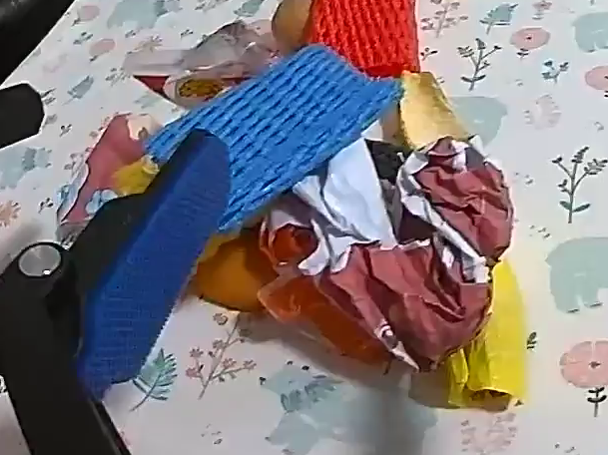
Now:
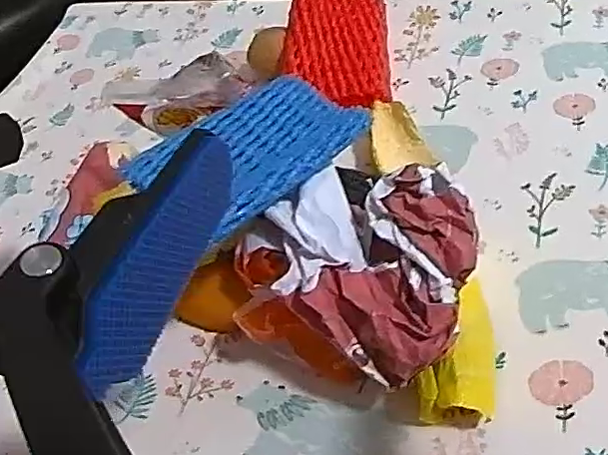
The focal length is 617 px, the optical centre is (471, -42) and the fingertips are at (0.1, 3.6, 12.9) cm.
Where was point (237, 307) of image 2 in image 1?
[261, 286]
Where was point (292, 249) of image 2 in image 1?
[319, 226]
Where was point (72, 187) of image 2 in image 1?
[91, 160]
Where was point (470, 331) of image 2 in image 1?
[503, 312]
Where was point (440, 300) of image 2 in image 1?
[474, 280]
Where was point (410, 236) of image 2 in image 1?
[443, 213]
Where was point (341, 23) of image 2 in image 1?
out of view
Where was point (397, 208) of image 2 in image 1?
[430, 183]
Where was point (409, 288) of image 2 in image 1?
[441, 267]
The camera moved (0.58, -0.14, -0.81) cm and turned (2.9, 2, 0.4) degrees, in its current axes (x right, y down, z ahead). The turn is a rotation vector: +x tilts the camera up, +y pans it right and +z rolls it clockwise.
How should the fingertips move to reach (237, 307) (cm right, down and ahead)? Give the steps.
Match in image 1: (261, 286)
Lens distortion: too large to triangulate
Depth ≈ 20.7 cm
Right of the camera ≈ -9.5 cm
Down from the camera ≈ 14.2 cm
Offset = (right, down, depth) - fingertips = (-9.5, 14.2, 20.7) - (0.1, 3.6, 12.9) = (-9.6, 10.6, 7.8) cm
Between the fingers? no
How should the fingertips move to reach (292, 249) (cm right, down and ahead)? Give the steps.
Match in image 1: (319, 226)
Lens distortion: too large to triangulate
Depth ≈ 18.6 cm
Right of the camera ≈ -6.1 cm
Down from the camera ≈ 9.9 cm
Offset = (right, down, depth) - fingertips = (-6.1, 9.9, 18.6) - (0.1, 3.6, 12.9) = (-6.2, 6.3, 5.7) cm
Between the fingers? no
